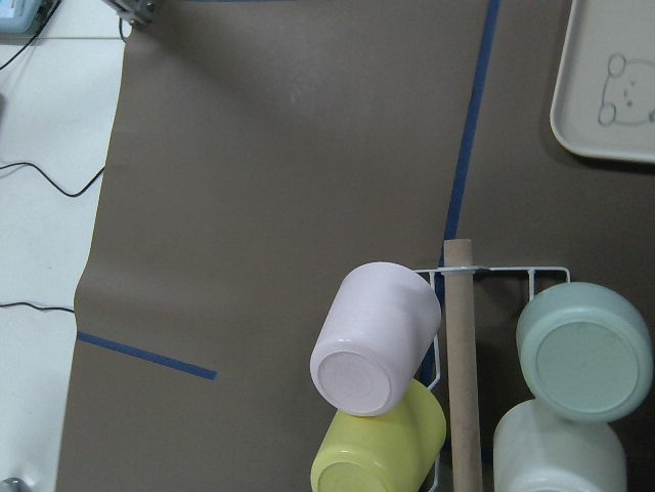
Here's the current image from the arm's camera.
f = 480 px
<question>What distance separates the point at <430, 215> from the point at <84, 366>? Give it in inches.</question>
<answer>It's about 16.7 in.</answer>
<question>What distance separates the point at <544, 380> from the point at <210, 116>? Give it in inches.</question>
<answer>It's about 16.3 in.</answer>
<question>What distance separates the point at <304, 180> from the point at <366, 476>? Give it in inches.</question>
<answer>It's about 11.1 in.</answer>
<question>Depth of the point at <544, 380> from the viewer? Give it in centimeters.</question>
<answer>23.5 cm from the camera.</answer>
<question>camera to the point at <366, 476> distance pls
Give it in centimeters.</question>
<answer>Looks like 26.2 cm.</answer>
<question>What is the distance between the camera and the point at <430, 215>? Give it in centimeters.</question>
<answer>I'd say 41.9 cm.</answer>
